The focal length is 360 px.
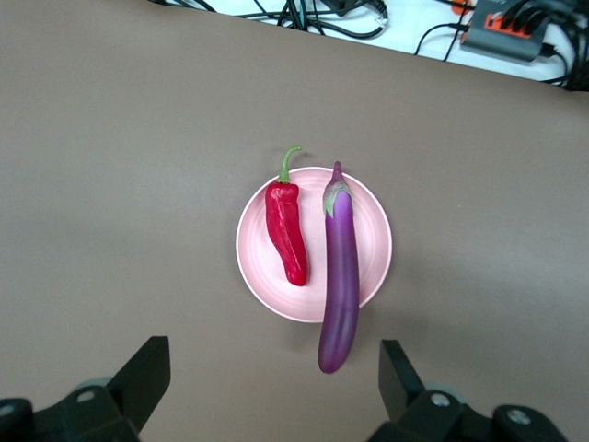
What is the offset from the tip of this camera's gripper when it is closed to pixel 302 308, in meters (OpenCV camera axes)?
(0.017, 0.047, 0.305)

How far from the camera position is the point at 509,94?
1.524 feet

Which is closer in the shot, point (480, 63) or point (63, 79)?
point (480, 63)

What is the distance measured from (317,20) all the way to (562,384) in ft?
1.898

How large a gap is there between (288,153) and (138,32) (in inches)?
11.42

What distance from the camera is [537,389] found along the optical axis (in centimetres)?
45.5

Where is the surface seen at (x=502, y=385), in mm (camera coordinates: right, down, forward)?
(265, 208, 458)

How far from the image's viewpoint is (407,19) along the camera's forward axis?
18.79 inches

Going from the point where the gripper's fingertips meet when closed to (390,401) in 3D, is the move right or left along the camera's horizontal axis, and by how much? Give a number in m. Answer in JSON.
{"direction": "right", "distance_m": 0.045}

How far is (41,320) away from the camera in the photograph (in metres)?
0.504

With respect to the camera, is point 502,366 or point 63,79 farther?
point 63,79

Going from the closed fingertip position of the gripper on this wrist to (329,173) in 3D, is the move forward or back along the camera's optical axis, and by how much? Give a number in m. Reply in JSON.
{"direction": "forward", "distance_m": 0.293}

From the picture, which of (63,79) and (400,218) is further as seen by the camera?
(63,79)

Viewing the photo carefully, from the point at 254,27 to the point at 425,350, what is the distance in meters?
0.496

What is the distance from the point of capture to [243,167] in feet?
1.605

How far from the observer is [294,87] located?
1.595 feet

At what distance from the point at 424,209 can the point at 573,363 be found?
0.271 m

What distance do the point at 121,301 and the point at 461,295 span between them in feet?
1.515

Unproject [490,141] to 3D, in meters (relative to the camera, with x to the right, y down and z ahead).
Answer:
(0.254, -0.110, 0.465)

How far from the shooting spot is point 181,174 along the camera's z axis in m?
0.495

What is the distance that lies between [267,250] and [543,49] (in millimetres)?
439

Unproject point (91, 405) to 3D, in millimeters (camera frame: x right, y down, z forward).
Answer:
(-58, 51, 100)

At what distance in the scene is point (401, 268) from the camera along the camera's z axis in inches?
18.54

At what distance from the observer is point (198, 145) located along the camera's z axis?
1.620ft

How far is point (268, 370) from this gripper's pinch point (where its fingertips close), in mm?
345
